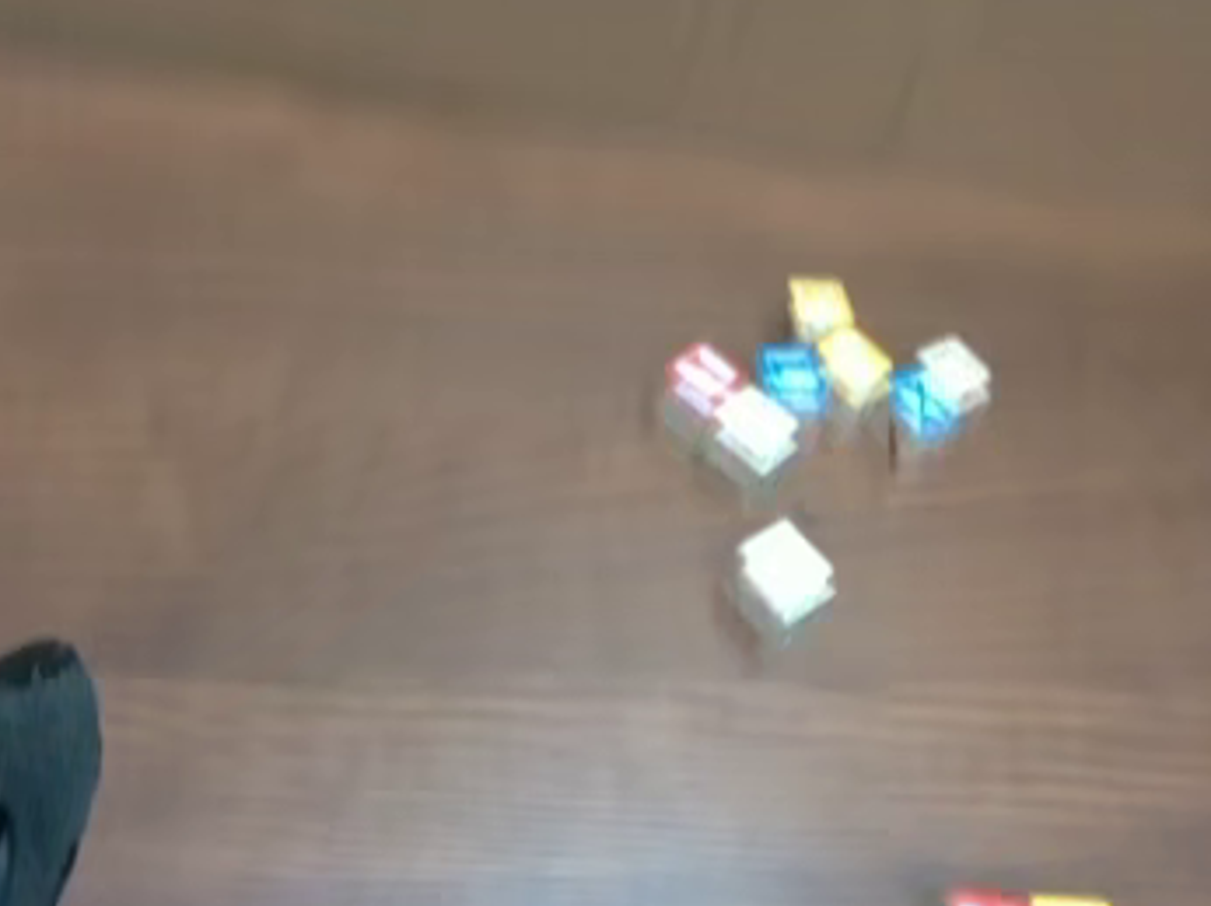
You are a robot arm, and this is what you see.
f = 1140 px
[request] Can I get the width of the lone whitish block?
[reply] I'd estimate 4.1 centimetres.
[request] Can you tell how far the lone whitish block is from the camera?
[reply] 45.5 centimetres, roughly.
